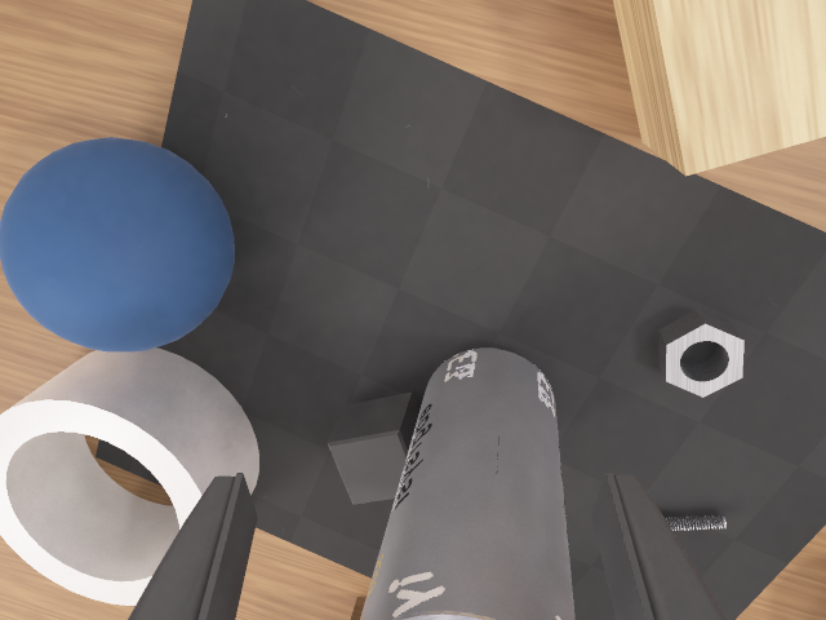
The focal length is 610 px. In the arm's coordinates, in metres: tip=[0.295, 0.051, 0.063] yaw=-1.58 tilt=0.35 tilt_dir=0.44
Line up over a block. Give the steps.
Block: at (373, 446)
Where the gripper would land: (469, 288)
Error right in the image ≈ -0.033 m
Error up in the image ≈ -0.054 m
Image right, in the arm's axes = (cos(yaw), sin(yaw)) = (cos(-1.58), sin(-1.58)) = (-0.009, -1.000)
Image up, in the arm's axes = (-sin(yaw), cos(yaw)) = (1.000, -0.009)
Move = error right · image right + error up · image up = -0.033 · (-0.009, -1.000) + (-0.054) · (1.000, -0.009) = (-0.054, 0.033) m
New position = tip + move = (0.295, 0.051) + (-0.054, 0.033) = (0.241, 0.084) m
Length of the move = √((-0.054)² + 0.033²) = 0.063 m
Lined up before moving (within 0.02 m)? 0.063 ≥ 0.02, so no
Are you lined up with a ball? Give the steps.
Ball: at (116, 244)
Where the gripper would land: (469, 288)
Error right in the image ≈ -0.098 m
Error up in the image ≈ 0.034 m
Image right, in the arm's axes = (cos(yaw), sin(yaw)) = (cos(-1.58), sin(-1.58)) = (-0.009, -1.000)
Image up, in the arm's axes = (-sin(yaw), cos(yaw)) = (1.000, -0.009)
Move = error right · image right + error up · image up = -0.098 · (-0.009, -1.000) + 0.034 · (1.000, -0.009) = (0.035, 0.098) m
New position = tip + move = (0.295, 0.051) + (0.035, 0.098) = (0.330, 0.149) m
Length of the move = √(0.035² + 0.098²) = 0.104 m
Lined up (within 0.02 m)? 0.104 ≥ 0.02, so no
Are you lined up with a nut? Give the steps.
Nut: at (709, 370)
Where the gripper would land: (469, 288)
Error right in the image ≈ 0.090 m
Error up in the image ≈ -0.024 m
Image right, in the arm's axes = (cos(yaw), sin(yaw)) = (cos(-1.58), sin(-1.58)) = (-0.009, -1.000)
Image up, in the arm's axes = (-sin(yaw), cos(yaw)) = (1.000, -0.009)
Move = error right · image right + error up · image up = 0.090 · (-0.009, -1.000) + (-0.024) · (1.000, -0.009) = (-0.025, -0.090) m
New position = tip + move = (0.295, 0.051) + (-0.025, -0.090) = (0.270, -0.039) m
Length of the move = √((-0.025)² + (-0.090)²) = 0.093 m
Lined up (within 0.02 m)? 0.093 ≥ 0.02, so no
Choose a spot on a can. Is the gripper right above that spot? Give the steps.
Can: at (478, 501)
Where the gripper would land: (469, 288)
Error right in the image ≈ 0.011 m
Error up in the image ≈ -0.022 m
Image right, in the arm's axes = (cos(yaw), sin(yaw)) = (cos(-1.58), sin(-1.58)) = (-0.009, -1.000)
Image up, in the arm's axes = (-sin(yaw), cos(yaw)) = (1.000, -0.009)
Move = error right · image right + error up · image up = 0.011 · (-0.009, -1.000) + (-0.022) · (1.000, -0.009) = (-0.022, -0.011) m
New position = tip + move = (0.295, 0.051) + (-0.022, -0.011) = (0.273, 0.040) m
Length of the move = √((-0.022)² + (-0.011)²) = 0.025 m
Lined up (within 0.02 m)? 0.025 ≥ 0.02, so no
